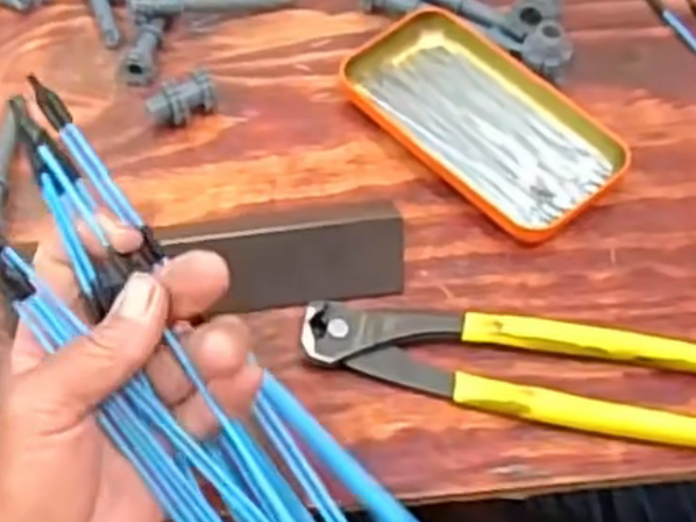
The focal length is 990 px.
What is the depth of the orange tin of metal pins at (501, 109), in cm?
51.1
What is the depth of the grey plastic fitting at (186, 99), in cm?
53.5
